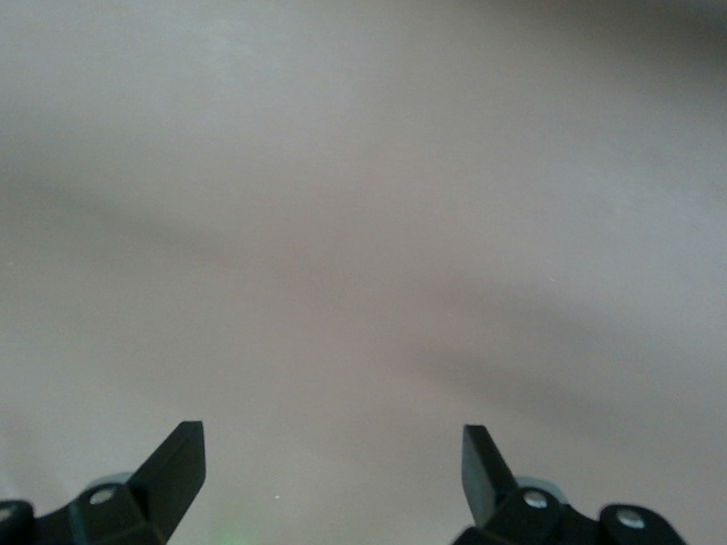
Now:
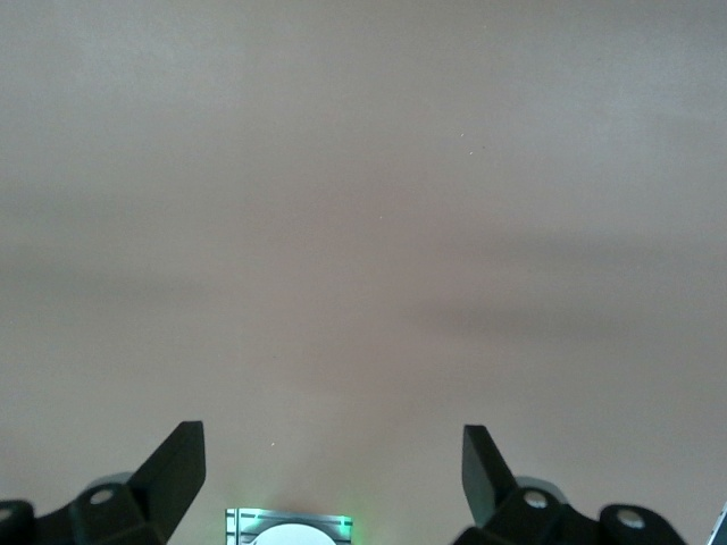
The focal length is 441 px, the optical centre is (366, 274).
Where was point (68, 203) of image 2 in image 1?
[162, 221]
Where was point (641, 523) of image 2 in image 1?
on the gripper
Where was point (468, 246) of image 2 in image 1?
[527, 364]
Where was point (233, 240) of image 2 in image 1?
[306, 297]
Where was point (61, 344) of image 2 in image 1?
[109, 347]
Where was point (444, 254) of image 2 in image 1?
[502, 365]
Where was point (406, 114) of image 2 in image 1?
[506, 228]
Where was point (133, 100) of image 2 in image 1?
[255, 147]
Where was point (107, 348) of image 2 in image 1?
[151, 362]
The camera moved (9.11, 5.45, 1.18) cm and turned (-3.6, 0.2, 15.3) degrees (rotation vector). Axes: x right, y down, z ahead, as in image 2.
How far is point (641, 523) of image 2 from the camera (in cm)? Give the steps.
Same point in image 1: it moves with the camera, so can't triangulate
Depth by eye ≈ 9.2 cm
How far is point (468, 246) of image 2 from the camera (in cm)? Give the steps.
Same point in image 1: (527, 364)
Lens distortion: small
Without the rotation = (527, 364) rotated by (3.6, -0.2, -15.3) degrees = (538, 291)
Shift in x = 538 - 468 = 70 px
Pixels from centre = 538 - 366 = 172 px
Depth = (focal length · move right - pixels from centre · move ahead) / shift = (441 · 9.11 - 172 · 1.18) / 70 = (4017.51 - 202.96) / 70 = 3814.55 / 70 = 54.5 cm
